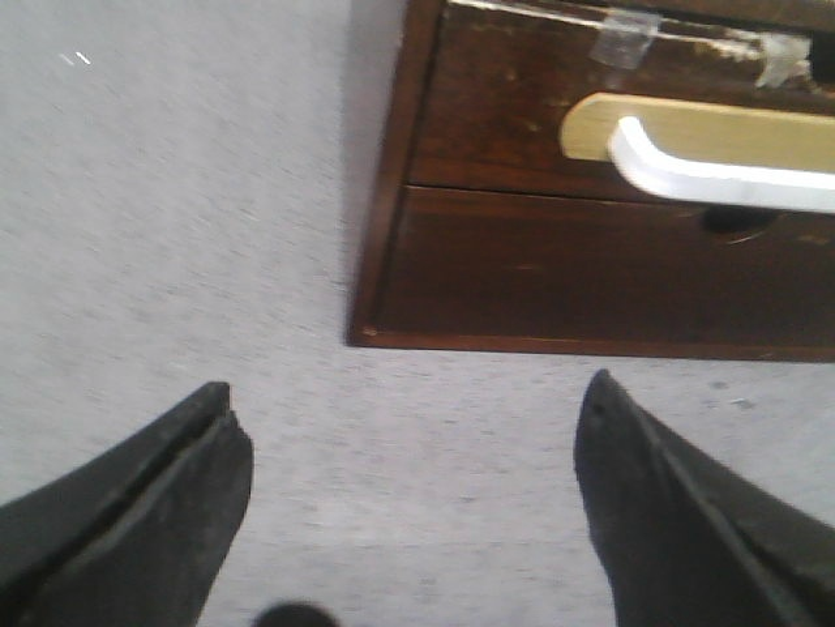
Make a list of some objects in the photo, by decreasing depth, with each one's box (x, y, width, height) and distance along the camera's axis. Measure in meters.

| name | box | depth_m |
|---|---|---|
| dark brown wooden cabinet | [347, 0, 488, 361] | 0.287 |
| white plastic handle | [608, 116, 227, 97] | 0.234 |

